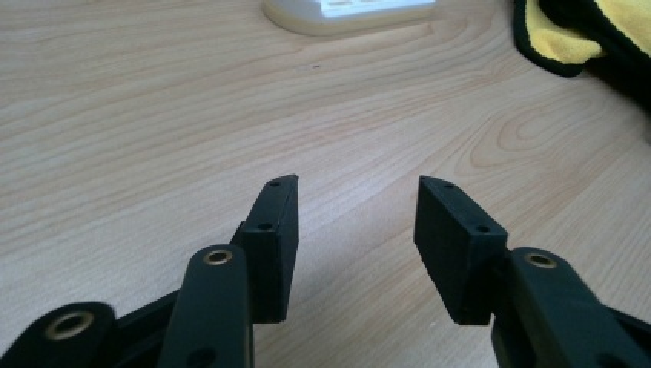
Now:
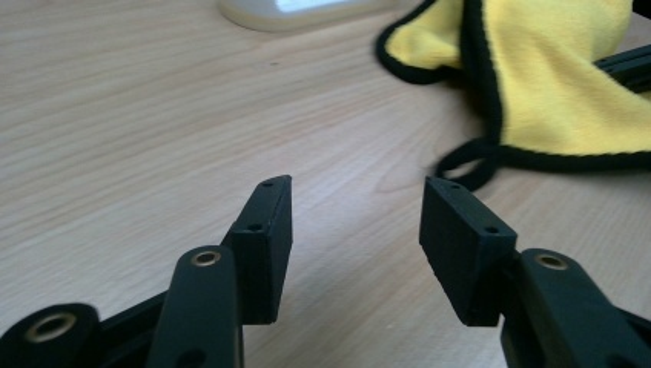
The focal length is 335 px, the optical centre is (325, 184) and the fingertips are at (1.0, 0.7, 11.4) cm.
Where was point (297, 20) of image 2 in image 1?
[337, 26]
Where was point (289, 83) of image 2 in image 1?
[331, 86]
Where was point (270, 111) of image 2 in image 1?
[315, 111]
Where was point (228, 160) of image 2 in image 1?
[276, 156]
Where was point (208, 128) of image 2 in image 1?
[256, 124]
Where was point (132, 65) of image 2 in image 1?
[184, 60]
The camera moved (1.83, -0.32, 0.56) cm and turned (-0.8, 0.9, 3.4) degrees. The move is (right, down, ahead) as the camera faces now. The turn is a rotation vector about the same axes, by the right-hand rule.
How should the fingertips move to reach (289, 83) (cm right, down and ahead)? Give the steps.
Same point in image 1: (331, 86)
Lens distortion: small
With the camera's turn undone = (331, 86) rotated by (0.8, -0.9, -3.4) degrees = (320, 81)
Shift in x = 320 - 289 = 31 px
Pixels from centre = 320 - 325 = -5 px
Depth = (focal length * move right - pixels from centre * move ahead) / shift = (335 * 1.83 - (-5) * 0.56) / 31 = (613.05 - (-2.8)) / 31 = 615.85 / 31 = 19.9 cm
Right of the camera = (x - centre x) * depth / focal length = (289 - 325) * 19.9 / 335 = -2.1 cm
Down from the camera = (y - centre y) * depth / focal length = (83 - 184) * 19.9 / 335 = -6.0 cm
From the fingertips = (right, down, depth) - fingertips = (-2.1, -6.0, 19.9) - (1.0, 0.7, 11.4) = (-3.1, -6.7, 8.5) cm
Between the fingers? no
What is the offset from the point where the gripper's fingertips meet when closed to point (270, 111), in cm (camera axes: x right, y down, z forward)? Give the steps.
Same point in image 1: (315, 111)
Lens distortion: small
With the camera's turn undone = (315, 111) rotated by (0.8, -0.9, -3.4) degrees = (305, 107)
Shift in x = 305 - 270 = 35 px
Pixels from centre = 305 - 325 = -20 px
Depth = (focal length * move right - pixels from centre * move ahead) / shift = (335 * 1.83 - (-20) * 0.56) / 35 = (613.05 - (-11.2)) / 35 = 624.25 / 35 = 17.8 cm
Right of the camera = (x - centre x) * depth / focal length = (270 - 325) * 17.8 / 335 = -2.9 cm
Down from the camera = (y - centre y) * depth / focal length = (111 - 184) * 17.8 / 335 = -3.9 cm
From the fingertips = (right, down, depth) - fingertips = (-2.9, -3.9, 17.8) - (1.0, 0.7, 11.4) = (-3.9, -4.6, 6.4) cm
Between the fingers? no
